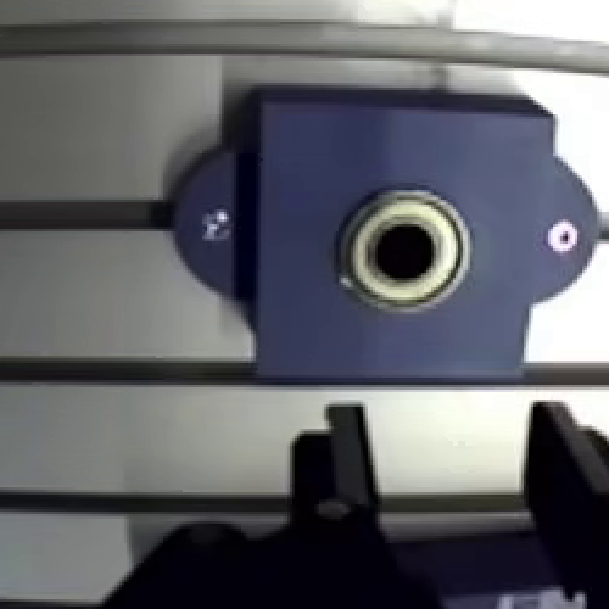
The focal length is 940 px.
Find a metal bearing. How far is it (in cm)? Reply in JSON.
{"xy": [408, 244], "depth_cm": 24.0}
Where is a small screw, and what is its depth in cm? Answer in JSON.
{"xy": [213, 222], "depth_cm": 24.9}
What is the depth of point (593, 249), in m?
0.256
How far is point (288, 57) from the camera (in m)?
0.239
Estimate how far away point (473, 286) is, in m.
0.245
